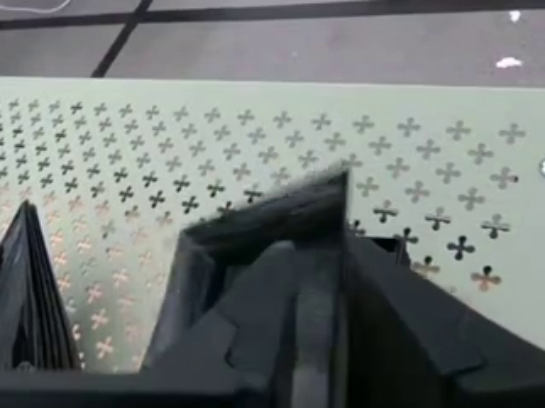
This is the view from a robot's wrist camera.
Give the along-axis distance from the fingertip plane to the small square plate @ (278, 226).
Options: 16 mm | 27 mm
27 mm
